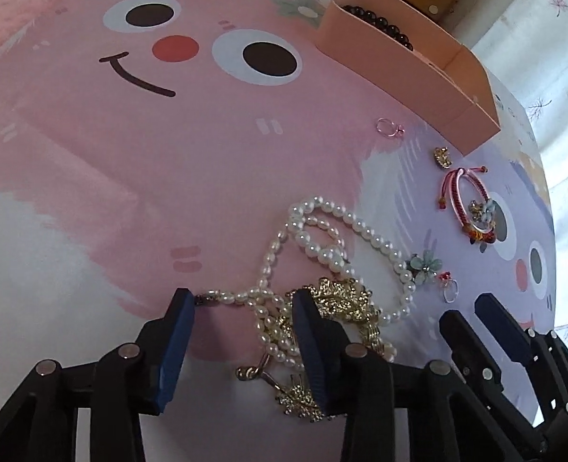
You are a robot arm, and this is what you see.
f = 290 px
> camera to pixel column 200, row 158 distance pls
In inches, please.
The depth is 5.8 inches.
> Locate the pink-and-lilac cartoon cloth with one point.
column 110, row 165
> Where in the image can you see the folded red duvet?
I'd need a view that shows the folded red duvet, and this one doesn't.
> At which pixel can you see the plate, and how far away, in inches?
I can't tell, because I don't see any plate.
